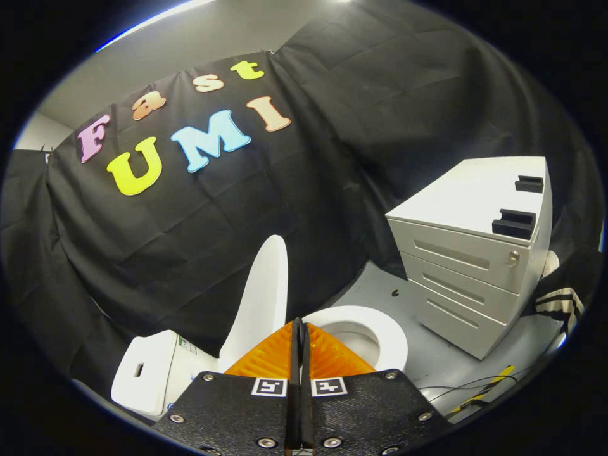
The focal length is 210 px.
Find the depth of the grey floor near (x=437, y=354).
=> 0.479 m.
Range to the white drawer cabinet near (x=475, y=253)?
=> 0.277 m.
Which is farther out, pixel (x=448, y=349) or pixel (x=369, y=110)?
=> Pixel (x=369, y=110).
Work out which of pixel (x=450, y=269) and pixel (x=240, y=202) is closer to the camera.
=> Pixel (x=450, y=269).
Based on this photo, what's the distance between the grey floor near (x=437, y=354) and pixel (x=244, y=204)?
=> 1.098 m.
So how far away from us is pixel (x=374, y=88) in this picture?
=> 0.756 m.
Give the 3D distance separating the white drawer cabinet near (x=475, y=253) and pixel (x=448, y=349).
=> 0.517 m.
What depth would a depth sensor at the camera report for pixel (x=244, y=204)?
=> 0.957 m.
